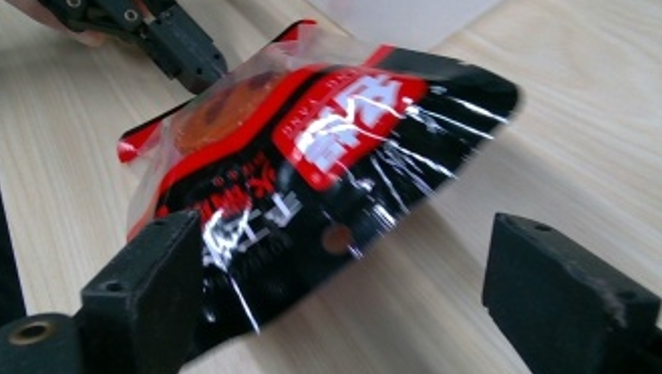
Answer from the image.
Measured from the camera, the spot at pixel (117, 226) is 19.0 cm away.
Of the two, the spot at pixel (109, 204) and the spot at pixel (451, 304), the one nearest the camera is the spot at pixel (451, 304).
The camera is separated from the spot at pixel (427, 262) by 14.8 cm.
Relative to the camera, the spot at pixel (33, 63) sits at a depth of 28.9 cm.
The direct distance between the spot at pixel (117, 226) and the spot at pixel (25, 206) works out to 6.5 cm.
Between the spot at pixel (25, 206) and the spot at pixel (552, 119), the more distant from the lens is the spot at pixel (25, 206).
